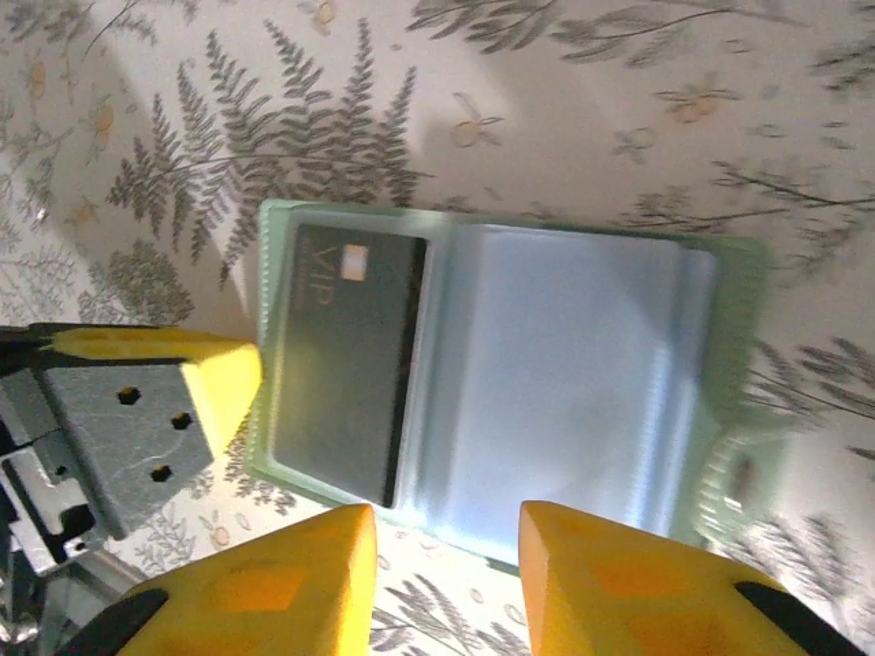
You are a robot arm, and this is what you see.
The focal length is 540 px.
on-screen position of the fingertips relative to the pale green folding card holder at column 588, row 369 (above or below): Below.
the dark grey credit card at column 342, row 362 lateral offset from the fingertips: Left by 3.3cm.
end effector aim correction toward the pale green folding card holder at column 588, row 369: Right by 3.8cm; up by 0.2cm.
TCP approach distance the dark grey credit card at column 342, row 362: 8.4cm.
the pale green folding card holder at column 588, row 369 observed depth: 14.2cm.
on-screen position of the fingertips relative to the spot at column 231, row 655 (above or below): Above.
